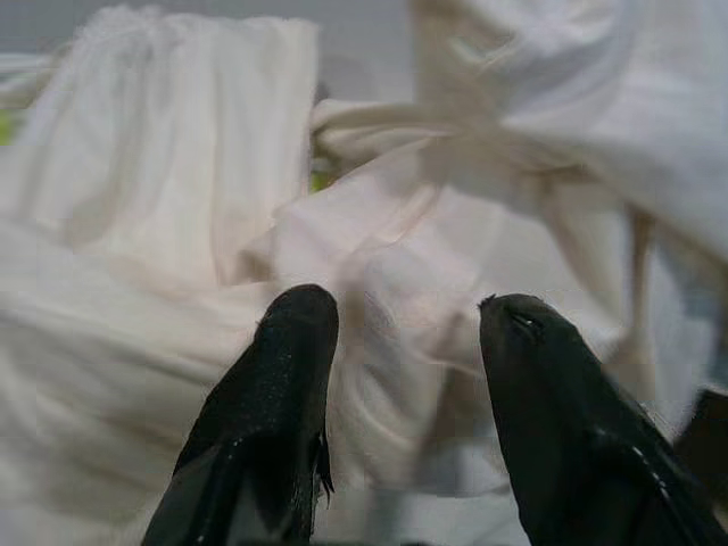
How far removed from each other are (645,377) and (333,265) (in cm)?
9.5

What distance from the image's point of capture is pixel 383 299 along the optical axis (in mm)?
110

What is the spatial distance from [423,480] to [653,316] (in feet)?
0.25

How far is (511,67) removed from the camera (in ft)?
0.35

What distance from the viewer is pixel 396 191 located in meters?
0.15

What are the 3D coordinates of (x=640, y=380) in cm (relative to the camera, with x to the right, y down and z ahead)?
(8.0, 3.0, 13.2)

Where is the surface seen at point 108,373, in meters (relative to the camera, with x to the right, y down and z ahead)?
(-0.066, 0.025, 0.119)

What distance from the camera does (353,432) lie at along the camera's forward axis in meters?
0.11

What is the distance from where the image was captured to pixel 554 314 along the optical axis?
8.5cm

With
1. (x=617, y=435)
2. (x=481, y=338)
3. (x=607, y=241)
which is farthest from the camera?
(x=607, y=241)

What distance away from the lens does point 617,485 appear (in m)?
0.06

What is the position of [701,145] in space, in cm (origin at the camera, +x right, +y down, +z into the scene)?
(8.2, -3.2, 11.0)

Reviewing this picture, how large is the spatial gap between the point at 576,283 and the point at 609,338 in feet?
0.06

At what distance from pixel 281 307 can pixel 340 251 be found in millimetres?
49

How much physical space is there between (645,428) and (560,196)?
0.282 feet

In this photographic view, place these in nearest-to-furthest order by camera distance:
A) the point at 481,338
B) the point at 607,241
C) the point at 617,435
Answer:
the point at 617,435 → the point at 481,338 → the point at 607,241

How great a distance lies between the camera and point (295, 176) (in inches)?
7.91

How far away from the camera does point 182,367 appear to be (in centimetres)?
11.8

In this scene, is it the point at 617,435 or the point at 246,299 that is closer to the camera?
the point at 617,435

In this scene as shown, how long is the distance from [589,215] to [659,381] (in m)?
0.05

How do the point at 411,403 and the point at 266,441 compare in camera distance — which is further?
the point at 411,403

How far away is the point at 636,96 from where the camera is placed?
11.4 centimetres

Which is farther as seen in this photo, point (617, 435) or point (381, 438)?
point (381, 438)
